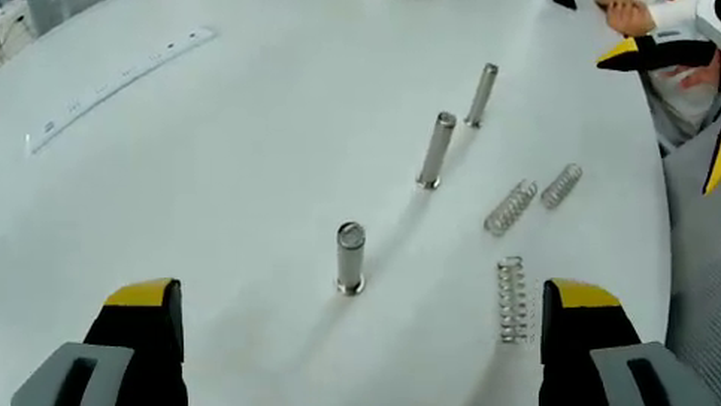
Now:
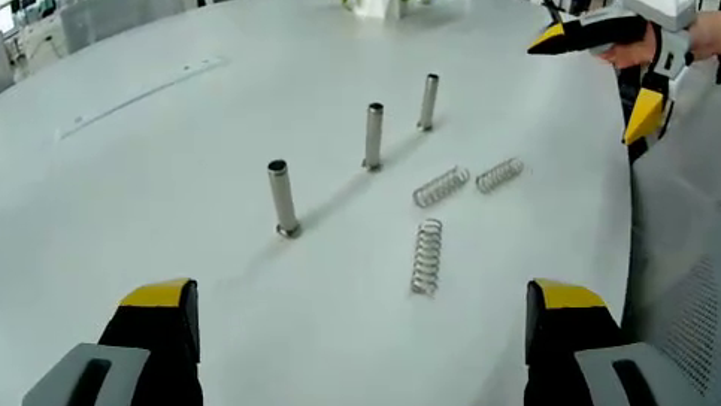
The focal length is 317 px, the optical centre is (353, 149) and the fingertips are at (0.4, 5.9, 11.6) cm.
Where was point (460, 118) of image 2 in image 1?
[506, 110]
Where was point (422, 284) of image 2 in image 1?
[509, 334]
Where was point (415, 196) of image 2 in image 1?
[487, 223]
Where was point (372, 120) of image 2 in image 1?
[439, 133]
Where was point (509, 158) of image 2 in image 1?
[567, 164]
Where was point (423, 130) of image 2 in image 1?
[471, 126]
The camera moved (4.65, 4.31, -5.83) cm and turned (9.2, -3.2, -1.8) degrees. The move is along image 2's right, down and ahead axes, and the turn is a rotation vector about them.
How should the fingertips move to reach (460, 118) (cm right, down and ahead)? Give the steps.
In image 1: (506, 110)
Lens distortion: too large to triangulate
Depth by eye ≈ 33.3 cm
Right of the camera ≈ 11.7 cm
Down from the camera ≈ -3.4 cm
Offset = (right, down, depth) - fingertips = (11.7, -3.4, 33.3) - (0.4, 5.9, 11.6) = (11.3, -9.3, 21.7) cm
Is that point where the fingertips would close? no
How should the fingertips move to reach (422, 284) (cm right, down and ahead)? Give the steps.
In image 1: (509, 334)
Lens distortion: too large to triangulate
Depth by eye ≈ 17.5 cm
Right of the camera ≈ 4.1 cm
Down from the camera ≈ 8.1 cm
Offset = (right, down, depth) - fingertips = (4.1, 8.1, 17.5) - (0.4, 5.9, 11.6) = (3.7, 2.2, 5.9) cm
Is that point where the fingertips would close? no
